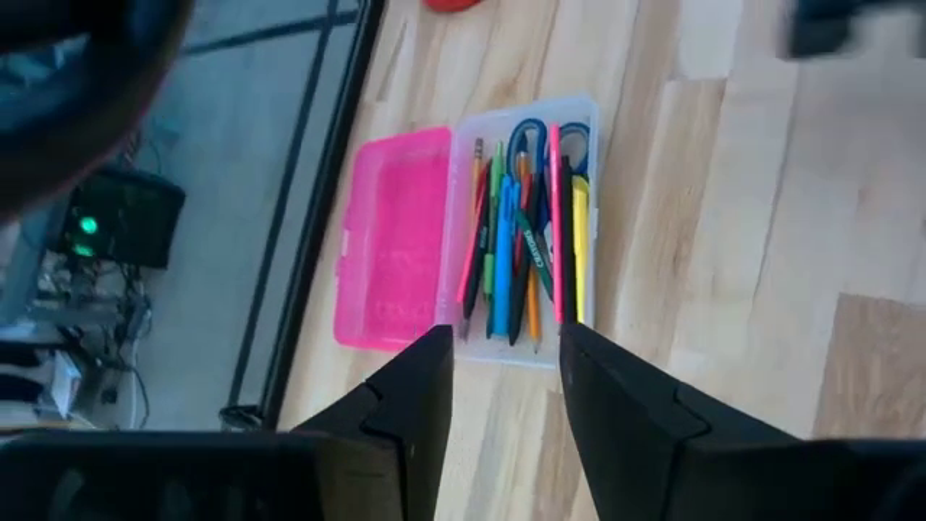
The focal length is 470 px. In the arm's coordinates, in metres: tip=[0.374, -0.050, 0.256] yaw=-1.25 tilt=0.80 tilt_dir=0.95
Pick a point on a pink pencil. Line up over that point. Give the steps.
Pink pencil: pixel (554, 128)
Spot straight below the gripper: (678, 376)
Offset right in the picture ≈ -0.067 m
Offset up in the picture ≈ 0.200 m
Picture right, in the arm's axes = (cos(yaw), sin(yaw)) = (cos(-1.25), sin(-1.25)) = (0.315, -0.949)
Picture up, in the arm's axes = (-sin(yaw), cos(yaw)) = (0.949, 0.315)
Move = offset right · picture right + offset up · picture up = -0.067 · (0.315, -0.949) + 0.200 · (0.949, 0.315) = (0.169, 0.127) m
Target = tip + move = (0.374, -0.050) + (0.169, 0.127) = (0.543, 0.077) m
Distance to move = √(0.169² + 0.127²) = 0.211 m
Lined up before the move (within 0.02 m)? 0.211 ≥ 0.02, so no
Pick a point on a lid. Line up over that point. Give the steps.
Lid: pixel (394, 216)
Spot straight below the gripper: (678, 376)
Offset right in the picture ≈ -0.259 m
Offset up in the picture ≈ 0.171 m
Picture right, in the arm's axes = (cos(yaw), sin(yaw)) = (cos(-1.25), sin(-1.25)) = (0.315, -0.949)
Picture up, in the arm's axes = (-sin(yaw), cos(yaw)) = (0.949, 0.315)
Move = offset right · picture right + offset up · picture up = -0.259 · (0.315, -0.949) + 0.171 · (0.949, 0.315) = (0.081, 0.300) m
Target = tip + move = (0.374, -0.050) + (0.081, 0.300) = (0.455, 0.250) m
Distance to move = √(0.081² + 0.300²) = 0.311 m
Lined up before the move (within 0.02 m)? 0.311 ≥ 0.02, so no
